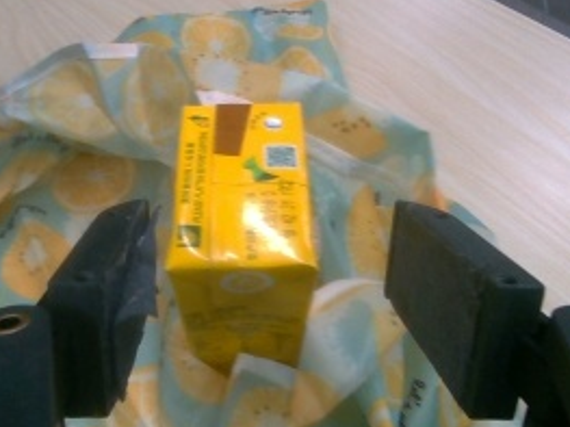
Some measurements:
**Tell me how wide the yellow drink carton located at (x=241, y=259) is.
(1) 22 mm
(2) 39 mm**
2

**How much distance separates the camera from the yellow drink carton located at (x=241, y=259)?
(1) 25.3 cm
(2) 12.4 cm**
2

